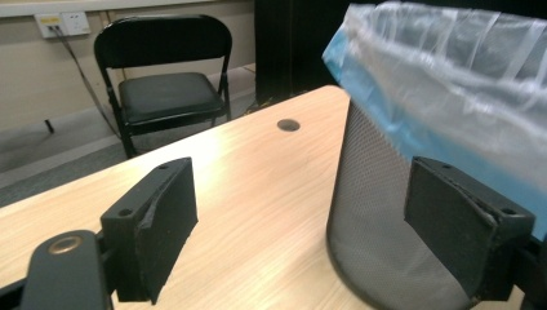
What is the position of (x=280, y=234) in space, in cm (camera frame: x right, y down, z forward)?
(0.9, 10.8, 38.1)

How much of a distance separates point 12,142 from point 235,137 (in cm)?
169.3

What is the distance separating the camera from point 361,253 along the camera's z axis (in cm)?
29.2

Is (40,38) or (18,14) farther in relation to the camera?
(40,38)

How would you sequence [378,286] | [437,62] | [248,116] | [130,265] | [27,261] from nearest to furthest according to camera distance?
[130,265]
[437,62]
[378,286]
[27,261]
[248,116]

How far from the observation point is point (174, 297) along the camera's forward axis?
307 mm

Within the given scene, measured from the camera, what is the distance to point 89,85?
4.163ft

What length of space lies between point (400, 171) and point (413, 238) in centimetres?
6.8

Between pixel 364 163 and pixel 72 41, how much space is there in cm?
144.7

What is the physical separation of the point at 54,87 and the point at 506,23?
1569 mm

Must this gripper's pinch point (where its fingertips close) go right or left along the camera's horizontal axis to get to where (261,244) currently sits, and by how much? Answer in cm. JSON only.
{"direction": "left", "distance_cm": 2.6}

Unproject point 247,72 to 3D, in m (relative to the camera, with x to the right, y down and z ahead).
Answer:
(-0.202, -0.620, 2.112)

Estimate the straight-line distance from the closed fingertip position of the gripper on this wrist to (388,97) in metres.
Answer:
0.096

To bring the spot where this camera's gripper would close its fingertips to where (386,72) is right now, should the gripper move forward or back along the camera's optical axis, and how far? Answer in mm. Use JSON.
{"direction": "forward", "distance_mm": 57}

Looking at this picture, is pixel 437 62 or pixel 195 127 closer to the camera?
pixel 437 62

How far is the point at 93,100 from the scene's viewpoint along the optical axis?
137.6 centimetres

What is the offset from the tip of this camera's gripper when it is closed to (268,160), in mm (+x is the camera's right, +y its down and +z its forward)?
(-18, 3, 390)

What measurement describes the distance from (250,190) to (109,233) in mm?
381

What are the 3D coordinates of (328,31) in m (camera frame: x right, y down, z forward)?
(0.312, -0.706, 1.596)

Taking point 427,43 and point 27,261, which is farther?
point 27,261

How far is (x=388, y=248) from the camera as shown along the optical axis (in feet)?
0.854

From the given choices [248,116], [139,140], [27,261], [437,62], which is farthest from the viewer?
[139,140]

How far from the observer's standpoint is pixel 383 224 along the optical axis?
0.821ft

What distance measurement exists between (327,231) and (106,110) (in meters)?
1.507

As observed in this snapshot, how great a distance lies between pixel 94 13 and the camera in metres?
1.218

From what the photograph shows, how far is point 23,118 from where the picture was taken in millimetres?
1236

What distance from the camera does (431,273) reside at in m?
0.247
